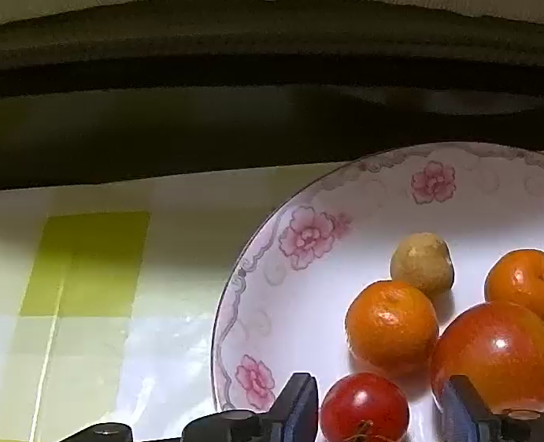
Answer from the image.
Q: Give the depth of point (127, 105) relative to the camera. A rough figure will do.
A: 0.26 m
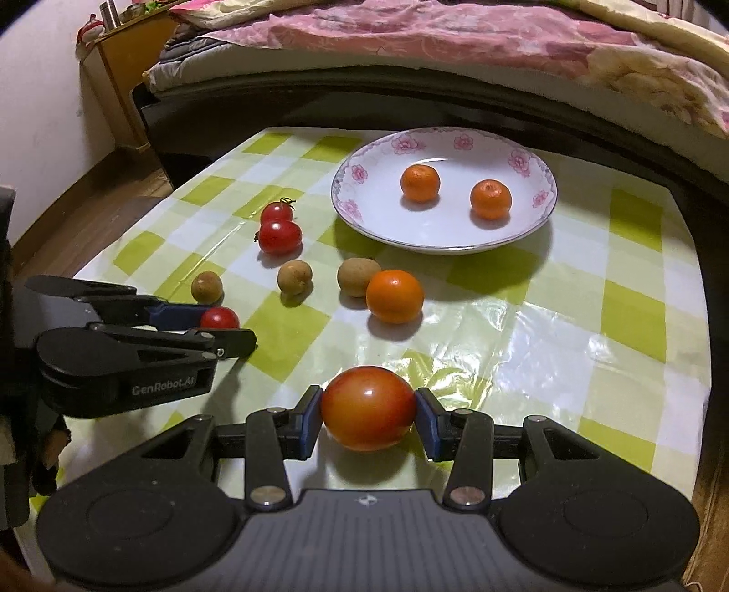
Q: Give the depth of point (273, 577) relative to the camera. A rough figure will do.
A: 0.04 m
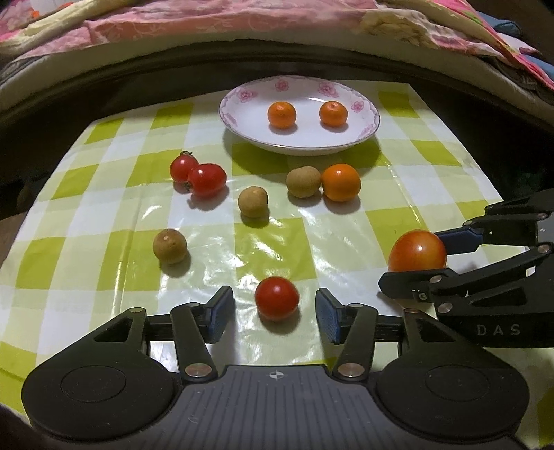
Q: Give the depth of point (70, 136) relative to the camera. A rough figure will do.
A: 0.34 m
